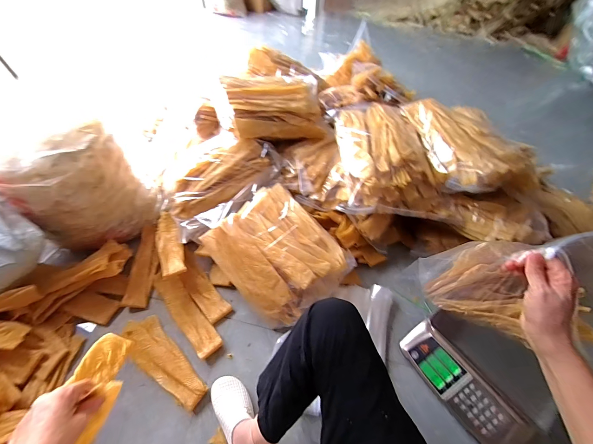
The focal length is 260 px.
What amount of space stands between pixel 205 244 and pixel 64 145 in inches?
19.46

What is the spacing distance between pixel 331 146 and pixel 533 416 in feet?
3.241

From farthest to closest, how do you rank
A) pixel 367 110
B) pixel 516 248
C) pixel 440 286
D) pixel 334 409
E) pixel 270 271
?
1. pixel 367 110
2. pixel 270 271
3. pixel 440 286
4. pixel 334 409
5. pixel 516 248

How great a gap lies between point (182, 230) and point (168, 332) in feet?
1.073

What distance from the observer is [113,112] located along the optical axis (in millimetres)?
1221

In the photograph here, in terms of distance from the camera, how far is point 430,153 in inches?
35.05

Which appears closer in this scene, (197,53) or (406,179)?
(406,179)

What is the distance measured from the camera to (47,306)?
2.571 feet

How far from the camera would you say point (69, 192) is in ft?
2.542

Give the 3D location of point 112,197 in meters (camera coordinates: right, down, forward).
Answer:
(-0.612, -0.083, 0.878)

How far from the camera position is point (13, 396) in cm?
67.7

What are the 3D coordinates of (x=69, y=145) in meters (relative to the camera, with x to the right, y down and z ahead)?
(-0.670, -0.226, 0.778)

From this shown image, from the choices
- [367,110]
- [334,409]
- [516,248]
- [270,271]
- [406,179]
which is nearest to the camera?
[516,248]

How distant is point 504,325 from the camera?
1.674ft

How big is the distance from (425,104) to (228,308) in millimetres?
1015

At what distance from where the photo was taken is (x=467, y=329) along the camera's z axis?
729 millimetres

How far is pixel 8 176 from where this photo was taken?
71.9cm

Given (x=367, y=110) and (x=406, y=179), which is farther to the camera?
(x=367, y=110)

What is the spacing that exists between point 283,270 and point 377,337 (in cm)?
36.7

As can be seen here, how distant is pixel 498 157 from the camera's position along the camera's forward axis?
0.788 meters

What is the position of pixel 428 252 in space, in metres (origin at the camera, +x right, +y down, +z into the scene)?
(0.475, 0.110, 0.950)

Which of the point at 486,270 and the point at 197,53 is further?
the point at 197,53

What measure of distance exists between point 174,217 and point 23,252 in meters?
0.394
